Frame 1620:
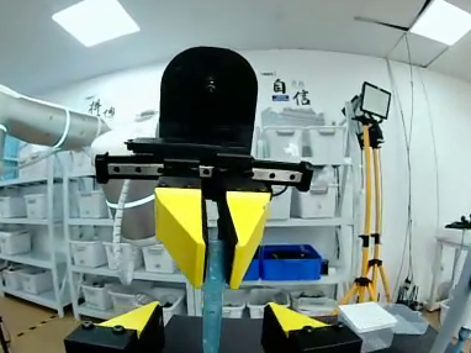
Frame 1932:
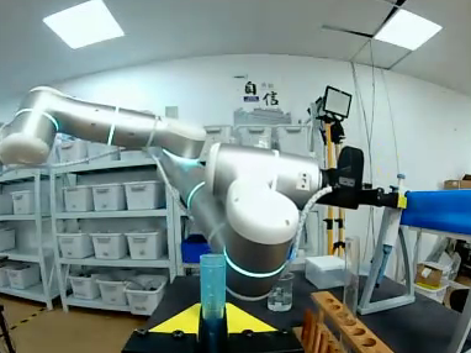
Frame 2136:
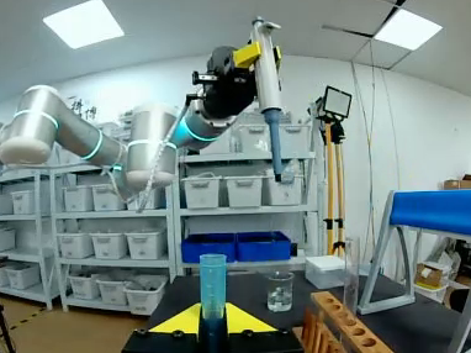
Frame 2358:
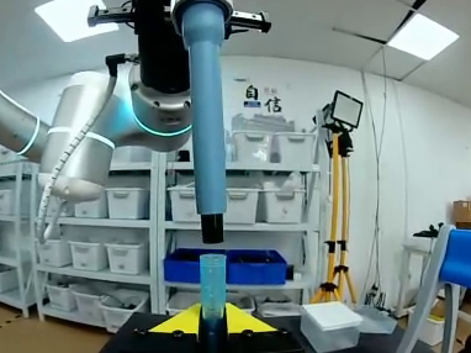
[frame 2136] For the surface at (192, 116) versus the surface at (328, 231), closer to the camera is the surface at (192, 116).
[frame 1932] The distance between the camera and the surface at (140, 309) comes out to 1.78 meters.
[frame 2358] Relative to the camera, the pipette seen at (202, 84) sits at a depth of 0.09 meters.
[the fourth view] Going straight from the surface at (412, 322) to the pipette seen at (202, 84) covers 0.38 meters.
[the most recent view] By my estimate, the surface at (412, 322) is 0.25 meters from the camera.
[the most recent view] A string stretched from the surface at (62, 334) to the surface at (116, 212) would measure 1.14 meters.
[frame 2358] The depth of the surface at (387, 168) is 2.43 meters.
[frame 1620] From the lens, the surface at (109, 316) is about 1.78 meters away.
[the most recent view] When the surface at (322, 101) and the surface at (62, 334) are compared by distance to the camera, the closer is the surface at (62, 334).
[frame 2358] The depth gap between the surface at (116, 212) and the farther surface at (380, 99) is 0.74 meters.
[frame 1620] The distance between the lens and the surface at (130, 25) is 1.85 meters.
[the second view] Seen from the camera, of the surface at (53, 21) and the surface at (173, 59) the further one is the surface at (173, 59).
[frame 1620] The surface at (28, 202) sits 1.95 meters from the camera.
